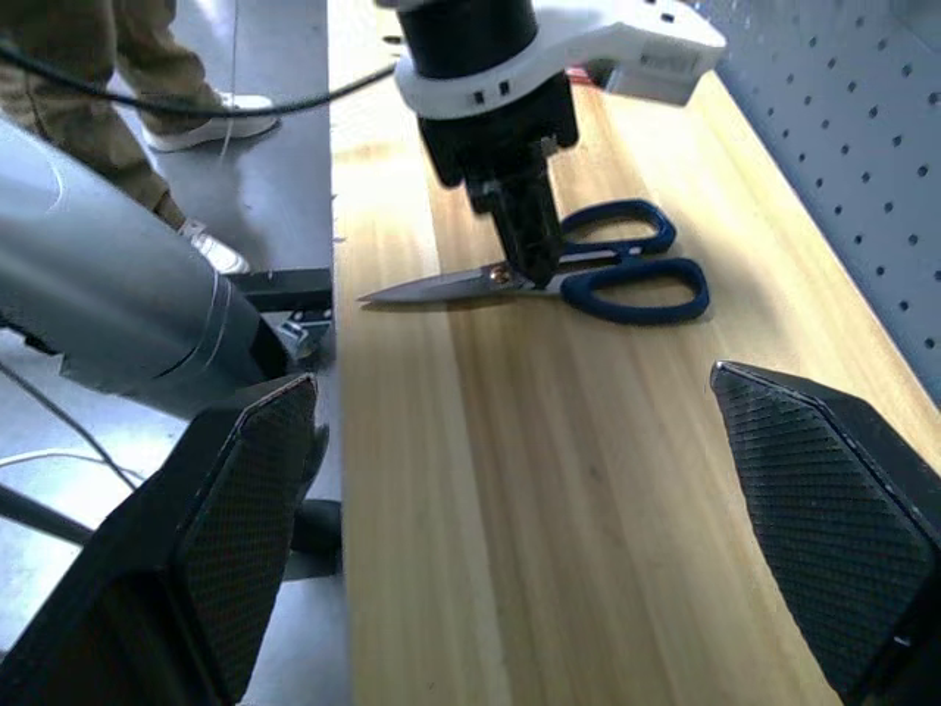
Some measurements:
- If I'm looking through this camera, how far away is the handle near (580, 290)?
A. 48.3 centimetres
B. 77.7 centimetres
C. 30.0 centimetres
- C
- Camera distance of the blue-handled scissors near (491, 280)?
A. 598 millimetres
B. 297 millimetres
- B
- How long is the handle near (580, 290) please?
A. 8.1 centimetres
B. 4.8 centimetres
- A
